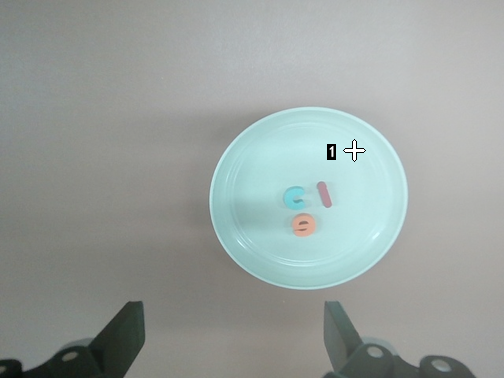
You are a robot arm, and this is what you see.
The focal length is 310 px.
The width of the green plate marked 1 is 20cm.
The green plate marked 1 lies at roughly 30cm from the camera.
